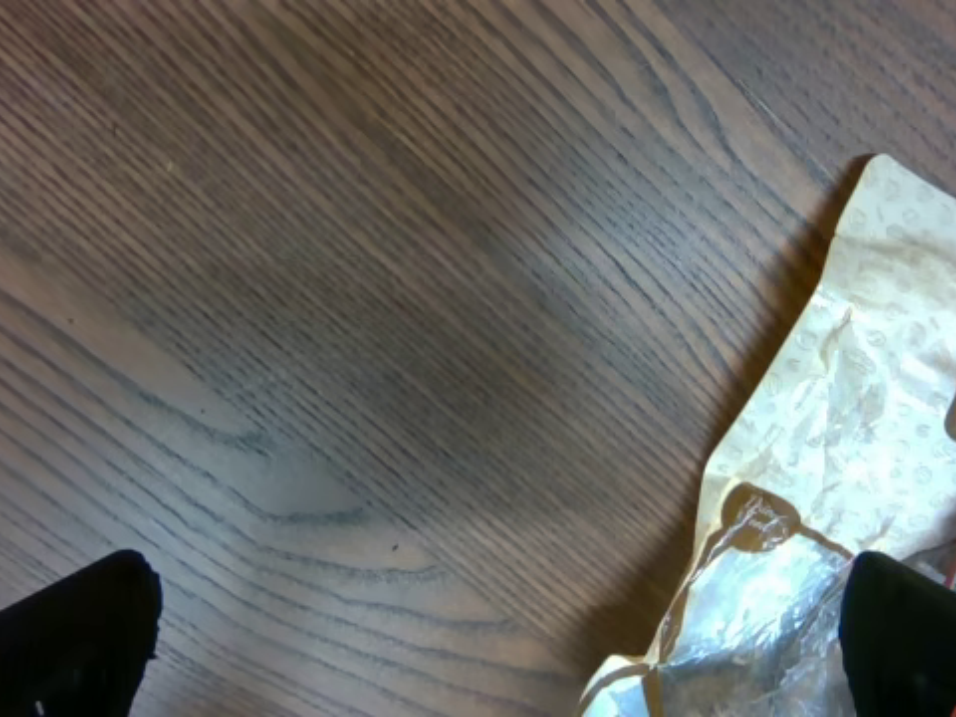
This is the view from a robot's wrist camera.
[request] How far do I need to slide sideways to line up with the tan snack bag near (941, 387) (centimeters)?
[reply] Looks like 12.0 cm right.
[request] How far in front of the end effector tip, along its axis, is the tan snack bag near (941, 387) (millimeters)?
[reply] 78 mm from the fingertips.
